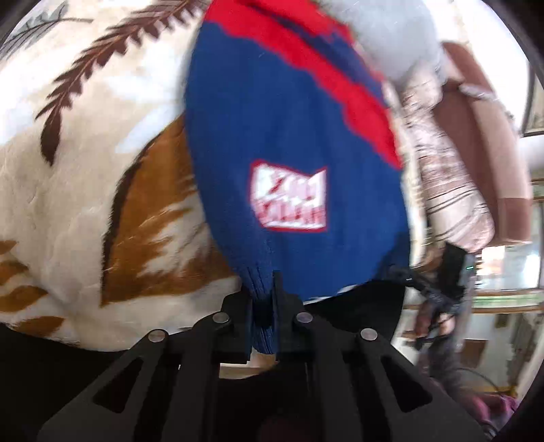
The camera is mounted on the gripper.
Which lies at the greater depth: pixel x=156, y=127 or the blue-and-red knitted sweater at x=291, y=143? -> the blue-and-red knitted sweater at x=291, y=143
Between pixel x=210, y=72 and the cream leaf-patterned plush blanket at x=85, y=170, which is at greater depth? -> pixel x=210, y=72
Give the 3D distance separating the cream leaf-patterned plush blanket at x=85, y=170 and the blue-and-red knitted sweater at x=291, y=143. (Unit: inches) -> around 6.3 in
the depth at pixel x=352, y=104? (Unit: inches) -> around 9.9 in
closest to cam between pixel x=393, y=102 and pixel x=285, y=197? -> pixel x=285, y=197
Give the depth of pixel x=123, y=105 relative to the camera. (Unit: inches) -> around 4.0 in
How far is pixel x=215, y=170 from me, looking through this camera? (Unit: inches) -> around 4.9 in
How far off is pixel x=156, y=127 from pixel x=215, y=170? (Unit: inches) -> around 2.1 in
